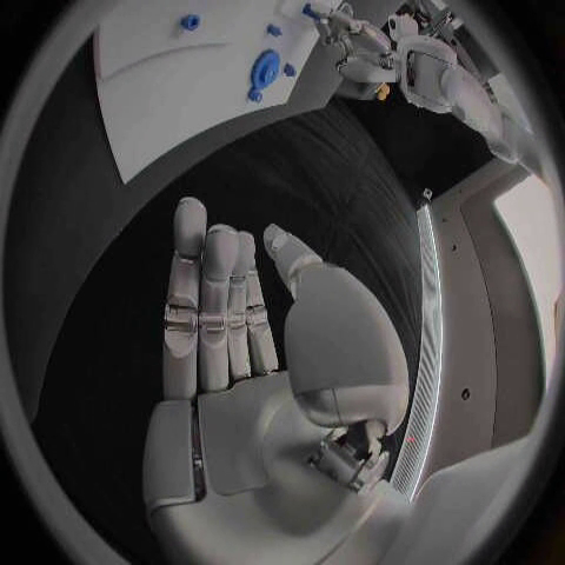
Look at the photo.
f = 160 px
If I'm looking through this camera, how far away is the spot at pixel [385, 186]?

1.54 meters

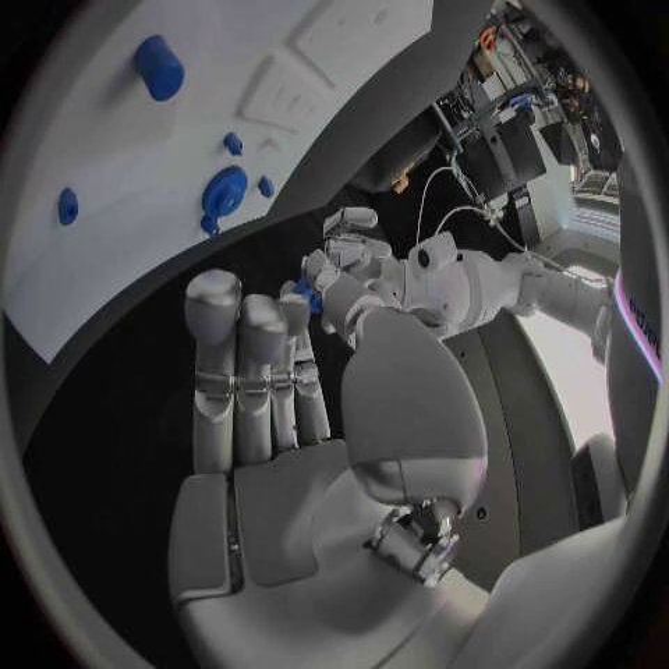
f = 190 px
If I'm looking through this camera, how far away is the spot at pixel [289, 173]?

0.27 meters

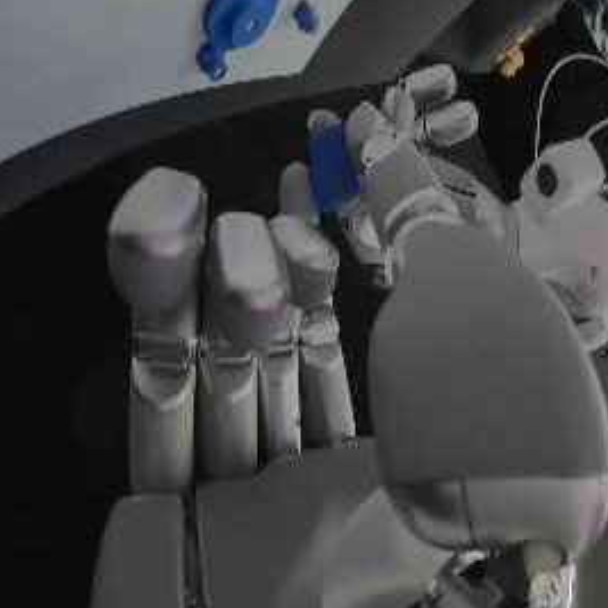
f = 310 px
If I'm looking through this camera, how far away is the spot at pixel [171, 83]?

0.21 meters

